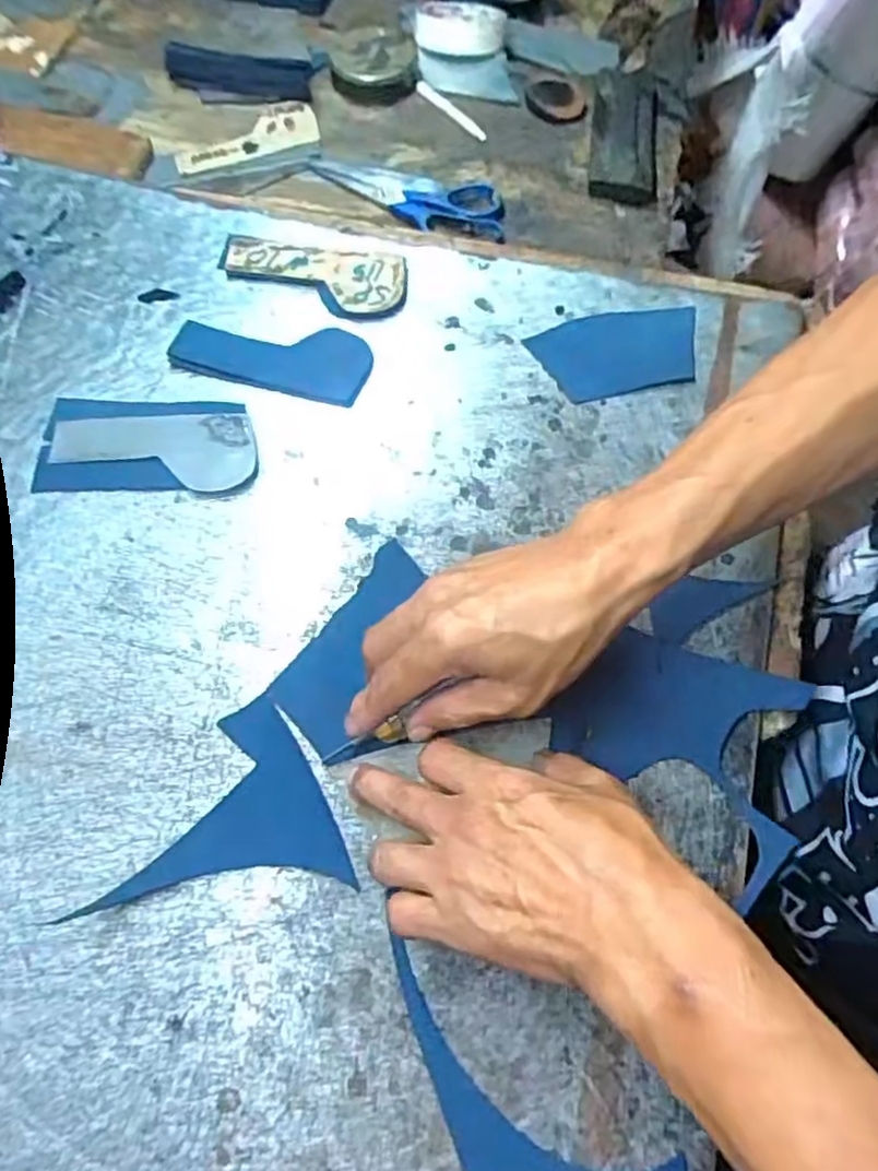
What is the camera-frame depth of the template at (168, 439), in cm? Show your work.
Edge pixels: (48, 452), (258, 452)
True size parallel to the image plane ≈ 13.3 cm
Size in the image = 258 - 48 = 210 px
Focal length ≈ 720 px
Distance = focal length * true size / size in the image = 720 * 13.3 / 210 = 45.6 cm
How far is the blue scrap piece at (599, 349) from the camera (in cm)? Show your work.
Edge pixels: (526, 349), (695, 313)
True size parallel to the image plane ≈ 11.7 cm
Size in the image = sqrt((695 - 526)^2 + (349 - 313)^2) = 173 px
Distance = focal length * true size / size in the image = 720 * 11.7 / 173 = 48.7 cm
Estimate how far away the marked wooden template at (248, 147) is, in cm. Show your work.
Edge pixels: (173, 160), (317, 120)
True size parallel to the image plane ≈ 12.7 cm
Size in the image = sqrt((317 - 173)^2 + (160 - 120)^2) = 149 px
Distance = focal length * true size / size in the image = 720 * 12.7 / 149 = 61.4 cm
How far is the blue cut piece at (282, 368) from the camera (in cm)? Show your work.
Edge pixels: (177, 333), (369, 373)
True size parallel to the image plane ≈ 13.5 cm
Size in the image = sqrt((369 - 177)^2 + (373 - 333)^2) = 196 px
Distance = focal length * true size / size in the image = 720 * 13.5 / 196 = 49.6 cm
